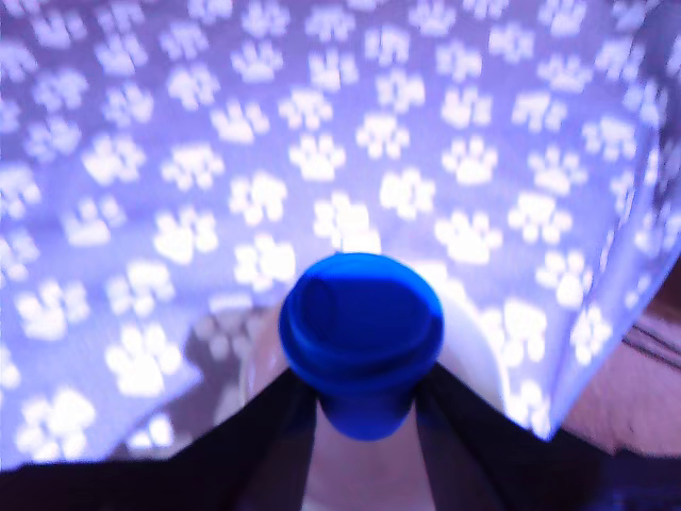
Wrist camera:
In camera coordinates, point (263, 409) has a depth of 0.095 metres.
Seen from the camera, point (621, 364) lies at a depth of 1.000 metres.
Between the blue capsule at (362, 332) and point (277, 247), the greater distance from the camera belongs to point (277, 247).
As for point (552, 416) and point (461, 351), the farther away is point (552, 416).
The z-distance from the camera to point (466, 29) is 0.334 metres.
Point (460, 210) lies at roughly 0.267 metres from the camera.
